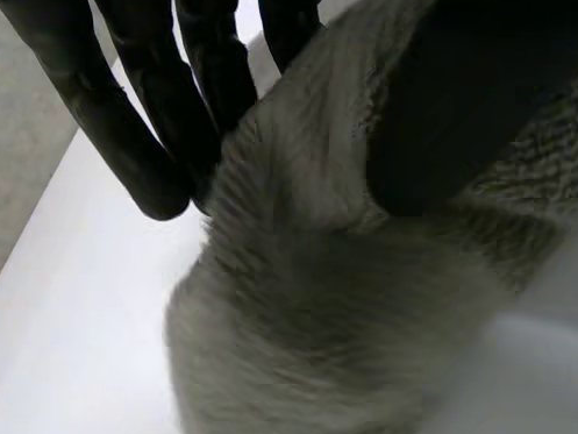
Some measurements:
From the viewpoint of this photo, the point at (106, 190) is 40.5cm away.
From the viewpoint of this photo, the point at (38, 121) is 51.4cm away.
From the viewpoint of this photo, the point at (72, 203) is 44.4cm away.
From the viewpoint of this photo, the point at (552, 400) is 12.4cm away.
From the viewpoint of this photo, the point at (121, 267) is 32.1cm away.
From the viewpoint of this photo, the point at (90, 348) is 29.7cm away.
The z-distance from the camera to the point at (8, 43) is 48.8cm.
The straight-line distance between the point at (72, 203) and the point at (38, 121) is 14.0cm.
